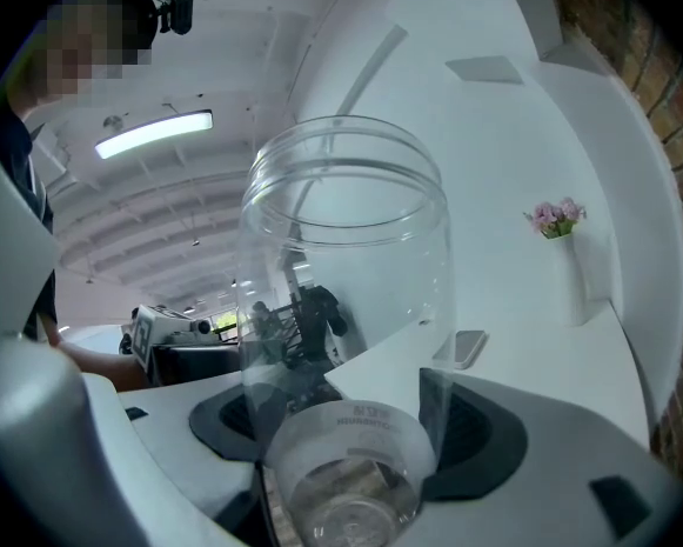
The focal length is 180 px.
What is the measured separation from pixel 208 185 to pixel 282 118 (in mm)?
2037

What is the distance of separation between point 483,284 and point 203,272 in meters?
5.943

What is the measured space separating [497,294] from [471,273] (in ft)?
0.442

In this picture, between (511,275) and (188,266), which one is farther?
(188,266)

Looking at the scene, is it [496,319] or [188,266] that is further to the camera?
[188,266]

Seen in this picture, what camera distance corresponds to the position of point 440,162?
614mm

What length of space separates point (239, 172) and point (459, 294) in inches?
135.29

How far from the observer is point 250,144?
2.237 metres

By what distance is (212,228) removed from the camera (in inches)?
150.45

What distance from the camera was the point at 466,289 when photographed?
66.1 centimetres

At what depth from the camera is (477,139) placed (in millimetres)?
446

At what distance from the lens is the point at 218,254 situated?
4491 millimetres

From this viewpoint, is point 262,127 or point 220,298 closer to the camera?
point 262,127

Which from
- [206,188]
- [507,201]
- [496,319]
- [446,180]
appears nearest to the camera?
[507,201]

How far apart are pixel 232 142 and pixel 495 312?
135.41 inches

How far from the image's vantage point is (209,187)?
110.29 inches

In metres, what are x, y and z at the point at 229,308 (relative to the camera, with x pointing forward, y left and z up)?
(4.286, 2.979, -0.927)

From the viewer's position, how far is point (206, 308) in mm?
4184

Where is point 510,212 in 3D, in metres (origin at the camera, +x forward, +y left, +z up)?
(0.437, -0.569, 0.211)

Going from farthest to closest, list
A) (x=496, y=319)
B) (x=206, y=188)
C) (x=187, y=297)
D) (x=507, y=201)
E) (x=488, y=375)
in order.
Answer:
(x=187, y=297)
(x=206, y=188)
(x=496, y=319)
(x=507, y=201)
(x=488, y=375)

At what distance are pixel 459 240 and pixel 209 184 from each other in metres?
3.933

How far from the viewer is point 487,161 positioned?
451 mm

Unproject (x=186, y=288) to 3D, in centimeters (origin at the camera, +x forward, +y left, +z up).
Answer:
(398.4, 421.5, -39.9)
